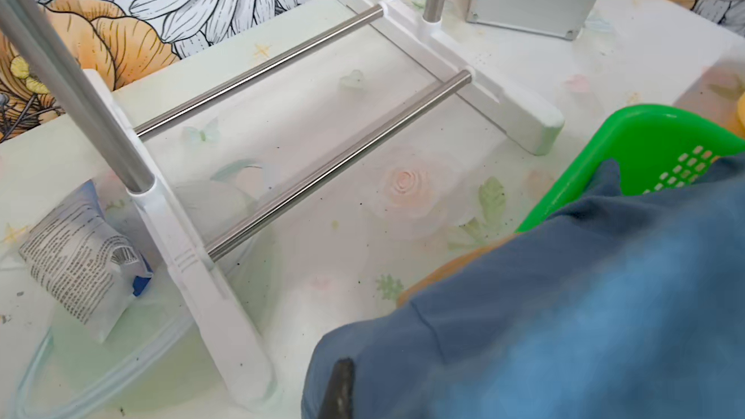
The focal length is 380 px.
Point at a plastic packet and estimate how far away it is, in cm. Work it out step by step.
Position in the image: (84, 260)
Endpoints: (48, 214), (130, 301)
Apparent size = √((130 - 48)² + (301 - 214)²) = 120 px
True size ≈ 11.0 cm
Distance from the camera = focal length · true size / apparent size = 380 · 11.0 / 120 = 34.8 cm
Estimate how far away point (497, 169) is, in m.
0.429
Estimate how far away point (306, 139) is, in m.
0.446
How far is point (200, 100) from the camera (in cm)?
44.1
